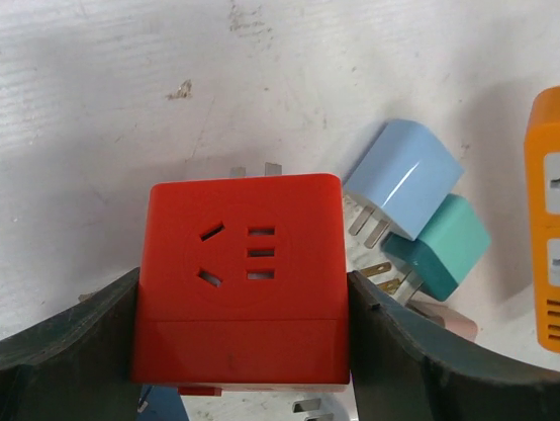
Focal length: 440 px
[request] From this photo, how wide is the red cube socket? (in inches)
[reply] 2.2 in
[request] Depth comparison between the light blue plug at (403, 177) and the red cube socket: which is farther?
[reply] The light blue plug
